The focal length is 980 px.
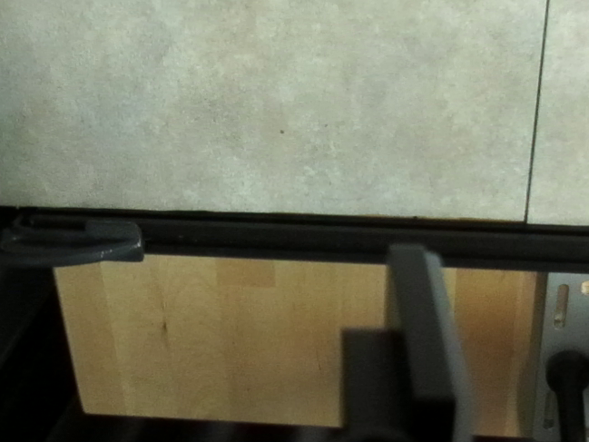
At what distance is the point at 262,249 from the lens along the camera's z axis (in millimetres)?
549

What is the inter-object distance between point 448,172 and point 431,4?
9.0cm

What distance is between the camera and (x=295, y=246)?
547 millimetres

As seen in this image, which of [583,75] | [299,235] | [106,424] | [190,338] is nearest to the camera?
[583,75]

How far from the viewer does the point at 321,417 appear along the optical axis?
2.022ft

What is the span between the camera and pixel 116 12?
507 millimetres

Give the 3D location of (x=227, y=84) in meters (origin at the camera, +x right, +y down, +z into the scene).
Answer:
(-0.035, -0.071, 0.518)

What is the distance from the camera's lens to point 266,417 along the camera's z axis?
623 millimetres

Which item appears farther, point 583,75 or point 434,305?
point 583,75

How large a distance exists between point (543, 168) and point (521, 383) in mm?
140

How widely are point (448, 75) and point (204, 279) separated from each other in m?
0.188

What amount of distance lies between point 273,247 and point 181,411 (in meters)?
0.151

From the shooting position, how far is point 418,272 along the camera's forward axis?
0.435 ft

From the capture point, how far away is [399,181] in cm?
53.0

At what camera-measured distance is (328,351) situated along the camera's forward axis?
59.2cm

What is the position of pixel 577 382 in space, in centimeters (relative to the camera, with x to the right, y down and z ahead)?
(16.4, 9.4, 56.3)

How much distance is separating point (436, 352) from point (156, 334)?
0.504 meters

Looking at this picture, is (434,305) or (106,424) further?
(106,424)

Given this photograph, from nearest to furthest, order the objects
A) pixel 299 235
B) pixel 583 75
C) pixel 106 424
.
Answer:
pixel 583 75 → pixel 299 235 → pixel 106 424

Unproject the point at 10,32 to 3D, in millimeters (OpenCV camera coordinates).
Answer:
(-149, -98, 520)

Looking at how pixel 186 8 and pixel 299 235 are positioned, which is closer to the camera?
pixel 186 8

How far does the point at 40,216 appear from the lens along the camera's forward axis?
56.5cm

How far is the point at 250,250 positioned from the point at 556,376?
7.55 inches
